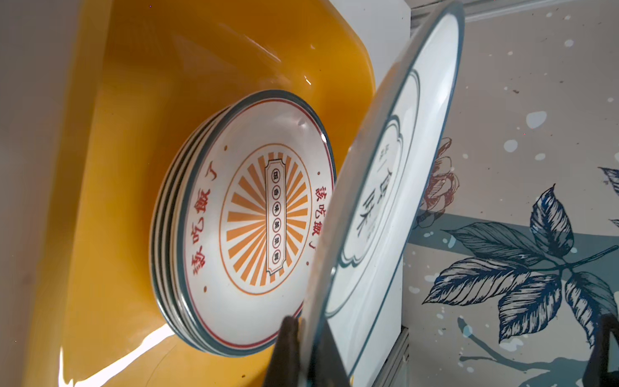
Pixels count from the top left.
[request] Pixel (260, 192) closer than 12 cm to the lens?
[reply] Nope
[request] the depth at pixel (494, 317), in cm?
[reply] 65.7 cm
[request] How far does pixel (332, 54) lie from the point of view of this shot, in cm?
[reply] 25.6 cm
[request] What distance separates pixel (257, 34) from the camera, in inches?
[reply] 8.7 in
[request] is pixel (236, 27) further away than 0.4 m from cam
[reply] Nope
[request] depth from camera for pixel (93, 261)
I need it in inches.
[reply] 6.2 in
